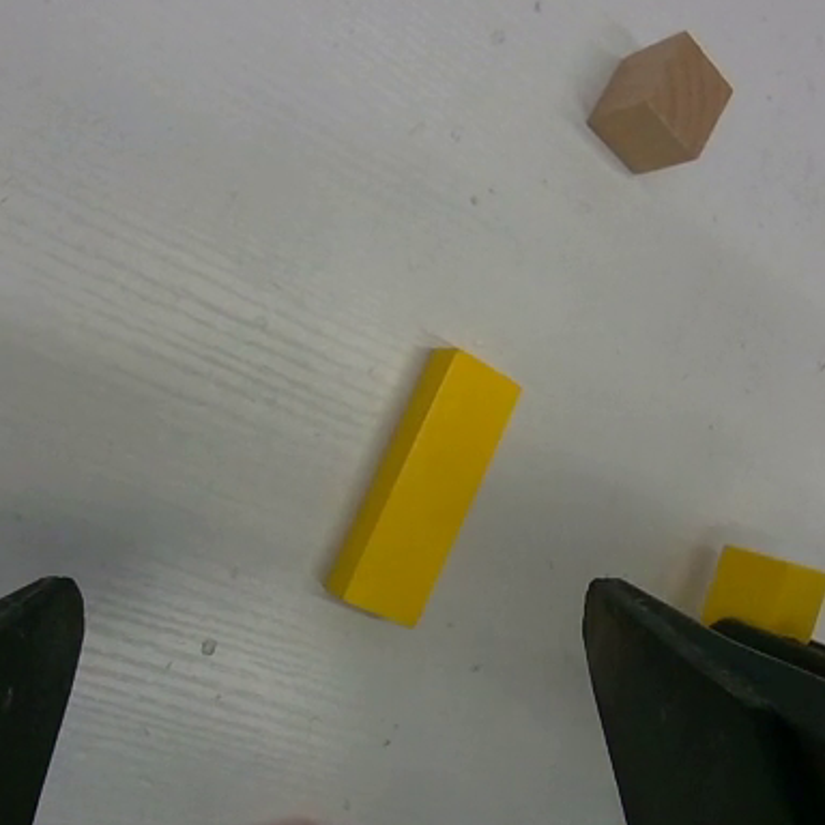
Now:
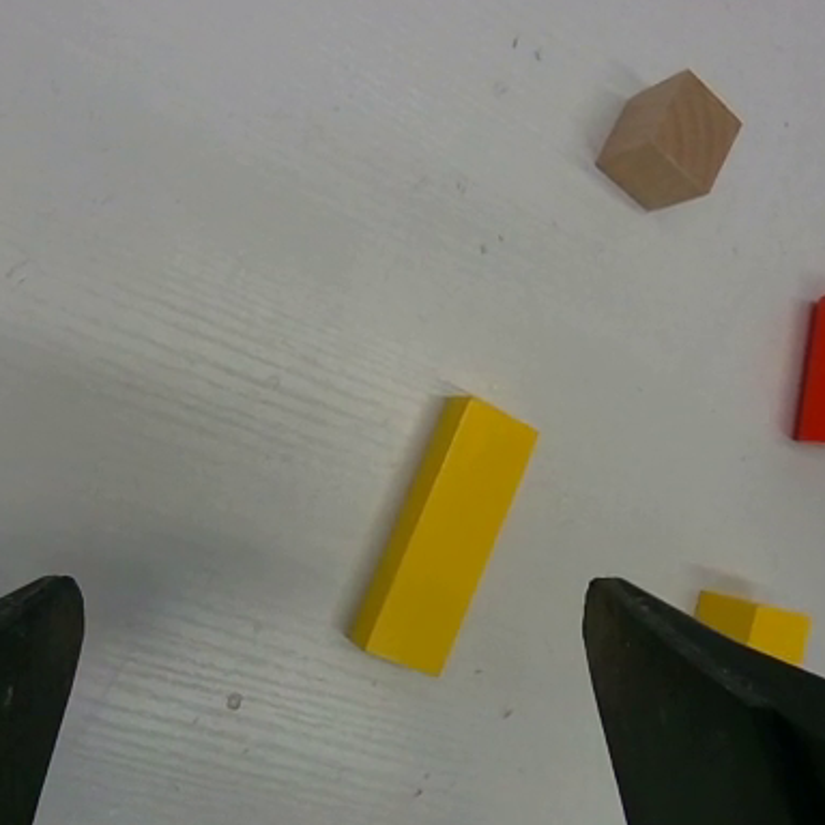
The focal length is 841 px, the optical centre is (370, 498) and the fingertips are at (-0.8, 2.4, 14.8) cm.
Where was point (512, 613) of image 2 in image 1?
[488, 568]
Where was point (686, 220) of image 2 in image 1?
[671, 185]
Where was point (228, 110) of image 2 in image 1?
[226, 36]
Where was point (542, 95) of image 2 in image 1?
[539, 48]
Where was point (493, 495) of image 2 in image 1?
[475, 448]
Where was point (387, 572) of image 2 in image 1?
[366, 524]
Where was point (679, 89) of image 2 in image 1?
[676, 50]
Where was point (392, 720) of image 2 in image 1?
[364, 671]
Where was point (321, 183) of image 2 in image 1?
[316, 121]
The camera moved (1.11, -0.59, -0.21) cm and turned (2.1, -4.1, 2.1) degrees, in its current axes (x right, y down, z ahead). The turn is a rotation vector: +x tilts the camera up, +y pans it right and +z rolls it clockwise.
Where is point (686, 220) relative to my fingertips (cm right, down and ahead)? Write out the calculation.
Match in image 1: (671, 185)
Lens distortion: small
Corrected for the turn = (671, 185) rotated by (-2.1, 4.1, -2.1) degrees = (725, 199)
Shift in x = 725 - 686 = 39 px
Pixels from centre = 725 - 370 = 355 px
Depth = (focal length * move right - pixels from centre * move ahead) / shift = (841 * 1.11 - 355 * (-0.21)) / 39 = (933.51 - (-74.55)) / 39 = 1008.06 / 39 = 25.8 cm
Right of the camera ≈ 9.8 cm
Down from the camera ≈ -8.7 cm
From the fingertips = (right, down, depth) - fingertips = (9.8, -8.7, 25.8) - (-0.8, 2.4, 14.8) = (10.6, -11.1, 11.0) cm
Would closing now pinch that exact spot? no
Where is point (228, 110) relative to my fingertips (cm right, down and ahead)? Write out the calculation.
Match in image 1: (226, 36)
Lens distortion: small
Corrected for the turn = (226, 36) rotated by (-2.1, 4.1, -2.1) degrees = (274, 84)
Shift in x = 274 - 228 = 46 px
Pixels from centre = 274 - 370 = -96 px
Depth = (focal length * move right - pixels from centre * move ahead) / shift = (841 * 1.11 - (-96) * (-0.21)) / 46 = (933.51 - 20.16) / 46 = 913.35 / 46 = 19.9 cm
Right of the camera = (x - centre x) * depth / focal length = (228 - 370) * 19.9 / 841 = -3.4 cm
Down from the camera = (y - centre y) * depth / focal length = (110 - 498) * 19.9 / 841 = -9.2 cm
From the fingertips = (right, down, depth) - fingertips = (-3.4, -9.2, 19.9) - (-0.8, 2.4, 14.8) = (-2.6, -11.6, 5.1) cm
Would closing now pinch that exact spot? no
